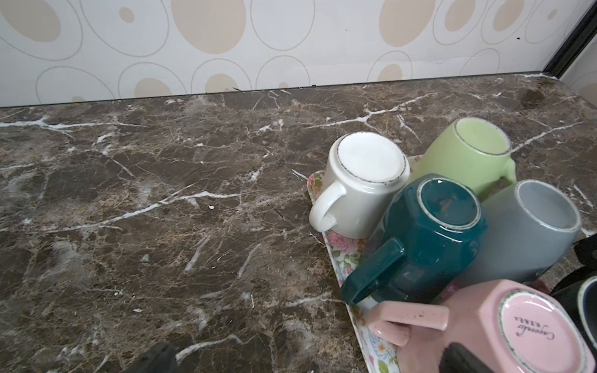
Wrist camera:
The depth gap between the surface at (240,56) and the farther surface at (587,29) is 95 mm.
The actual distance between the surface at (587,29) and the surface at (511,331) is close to 757 mm.
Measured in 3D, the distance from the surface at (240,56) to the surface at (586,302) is 506 mm.
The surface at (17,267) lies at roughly 266 mm from the camera.
